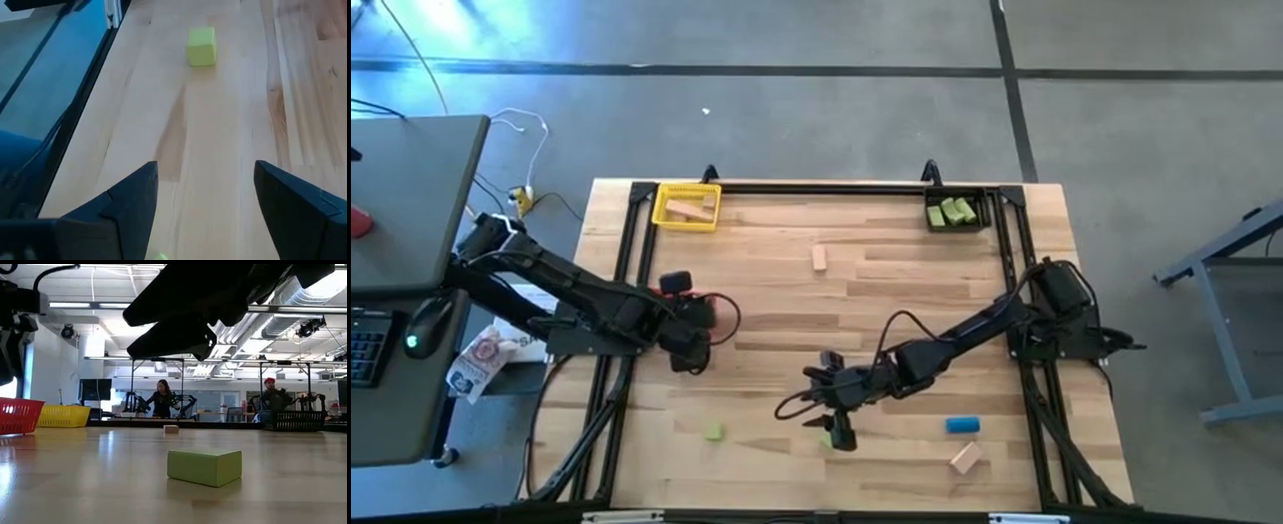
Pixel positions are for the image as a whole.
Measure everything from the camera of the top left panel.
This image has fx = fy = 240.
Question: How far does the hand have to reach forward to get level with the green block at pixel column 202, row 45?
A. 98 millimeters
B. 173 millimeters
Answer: B

